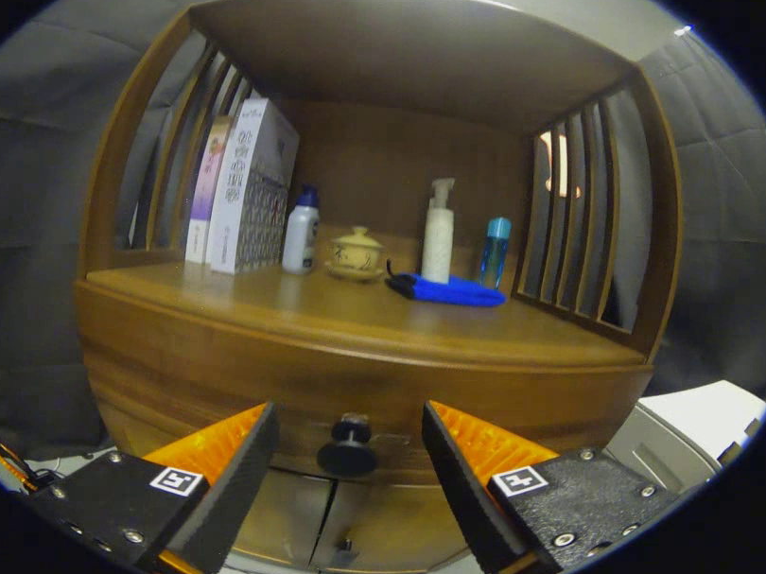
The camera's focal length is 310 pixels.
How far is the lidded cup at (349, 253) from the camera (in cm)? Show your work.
True span ≈ 7.2 cm
Opposite edges: (329, 253), (381, 255)
Span in the image = √((381 - 329)² + (255 - 253)²) = 52 px
Depth = focal length × true span / span in the image = 310 × 7.2 / 52 = 42.9 cm
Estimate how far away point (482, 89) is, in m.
0.348
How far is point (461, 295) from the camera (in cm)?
36.3
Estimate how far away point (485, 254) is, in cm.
44.1
